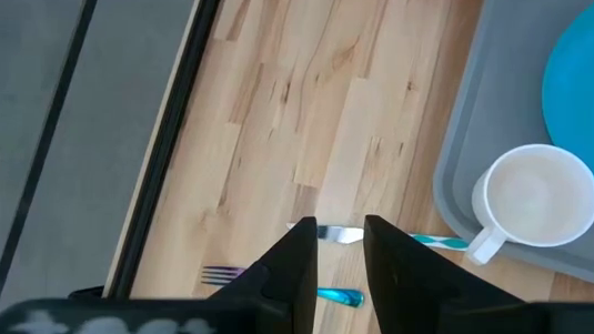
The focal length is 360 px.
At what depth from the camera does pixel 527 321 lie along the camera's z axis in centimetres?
3.8

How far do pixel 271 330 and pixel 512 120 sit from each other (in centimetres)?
42.9

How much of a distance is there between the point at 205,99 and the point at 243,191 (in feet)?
0.48

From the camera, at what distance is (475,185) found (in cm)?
36.0

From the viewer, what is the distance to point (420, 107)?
0.42 meters

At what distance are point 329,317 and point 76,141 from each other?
172.4cm

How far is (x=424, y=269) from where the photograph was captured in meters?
0.07

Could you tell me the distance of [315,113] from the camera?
18.17 inches

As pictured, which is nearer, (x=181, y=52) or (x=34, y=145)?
(x=181, y=52)

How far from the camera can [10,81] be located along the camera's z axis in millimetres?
1926

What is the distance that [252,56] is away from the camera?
504 mm

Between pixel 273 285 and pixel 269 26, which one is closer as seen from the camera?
pixel 273 285

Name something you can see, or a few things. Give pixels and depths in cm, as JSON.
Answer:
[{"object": "teal-handled utensil", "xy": [442, 241], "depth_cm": 38.3}]

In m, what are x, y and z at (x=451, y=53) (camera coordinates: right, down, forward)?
(0.184, -0.135, 0.419)

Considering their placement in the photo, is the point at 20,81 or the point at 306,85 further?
the point at 20,81

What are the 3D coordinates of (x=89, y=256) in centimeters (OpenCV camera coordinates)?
(-91.8, 39.8, 161.4)

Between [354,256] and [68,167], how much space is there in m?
1.74

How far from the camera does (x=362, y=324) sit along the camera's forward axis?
40.3 centimetres
